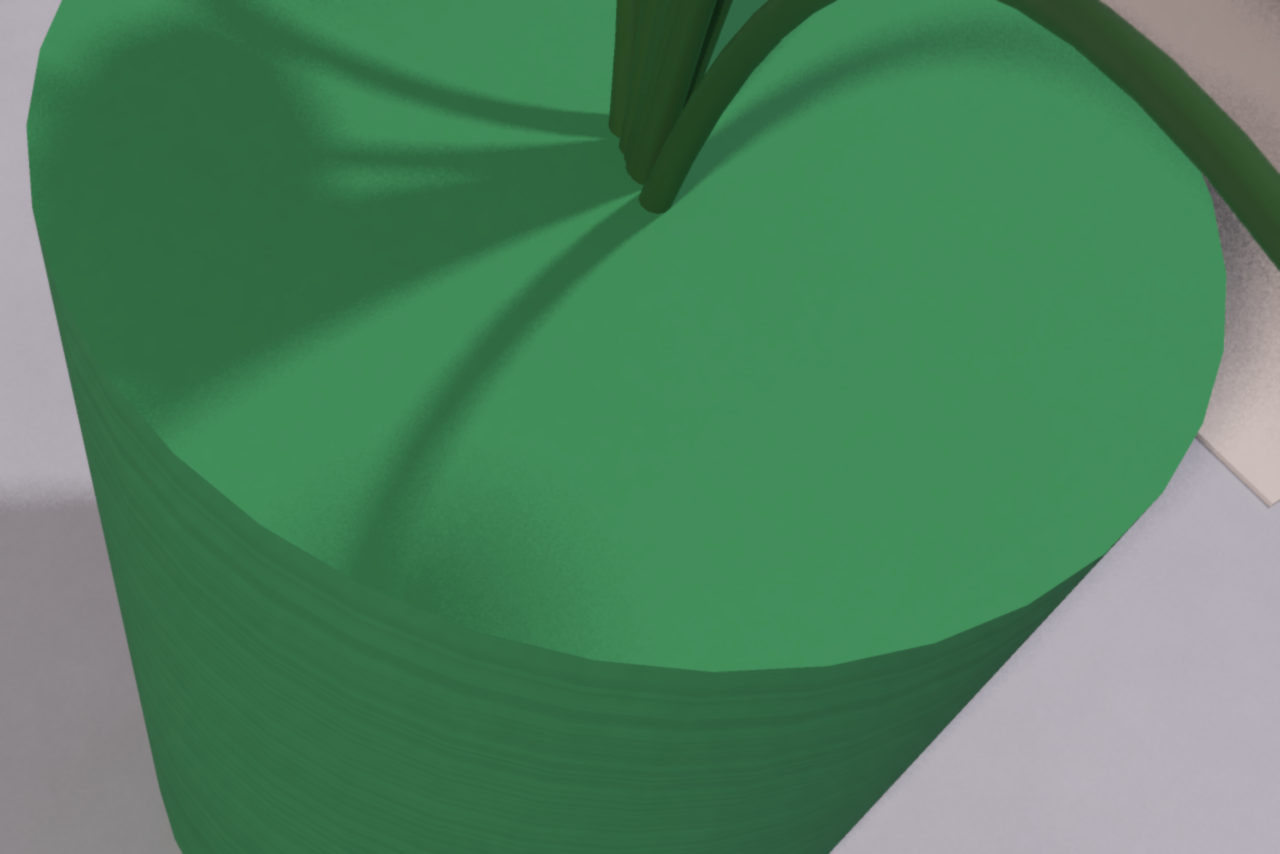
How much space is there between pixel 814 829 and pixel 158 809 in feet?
0.368

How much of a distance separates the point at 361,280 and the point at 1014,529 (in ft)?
0.254

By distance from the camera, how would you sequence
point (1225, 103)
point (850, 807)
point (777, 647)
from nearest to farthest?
point (777, 647), point (850, 807), point (1225, 103)

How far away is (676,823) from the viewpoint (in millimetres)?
328

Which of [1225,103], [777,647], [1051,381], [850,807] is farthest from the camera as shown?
[1225,103]

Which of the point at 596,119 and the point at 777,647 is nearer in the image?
the point at 777,647

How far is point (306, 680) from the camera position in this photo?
315 millimetres

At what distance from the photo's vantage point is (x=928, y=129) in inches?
13.62

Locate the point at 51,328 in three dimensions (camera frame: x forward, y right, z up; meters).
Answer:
(0.466, -0.097, 0.016)

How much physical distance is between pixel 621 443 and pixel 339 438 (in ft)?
0.101

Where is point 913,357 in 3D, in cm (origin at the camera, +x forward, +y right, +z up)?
(32.2, 3.1, 0.8)

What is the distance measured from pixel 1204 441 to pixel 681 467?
0.707 feet

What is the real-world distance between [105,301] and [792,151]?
0.086 meters

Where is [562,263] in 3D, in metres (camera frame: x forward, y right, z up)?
(0.320, -0.009, 0.019)

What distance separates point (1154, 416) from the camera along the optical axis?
323 mm

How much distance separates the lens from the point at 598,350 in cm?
31.3

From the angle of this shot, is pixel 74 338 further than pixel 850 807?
No

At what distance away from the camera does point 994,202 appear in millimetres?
340

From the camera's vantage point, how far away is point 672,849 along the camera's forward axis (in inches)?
13.23

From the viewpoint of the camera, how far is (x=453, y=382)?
1.005 ft

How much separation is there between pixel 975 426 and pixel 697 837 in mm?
60

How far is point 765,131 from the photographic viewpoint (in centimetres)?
34.0

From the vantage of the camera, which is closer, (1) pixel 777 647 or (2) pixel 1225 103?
(1) pixel 777 647
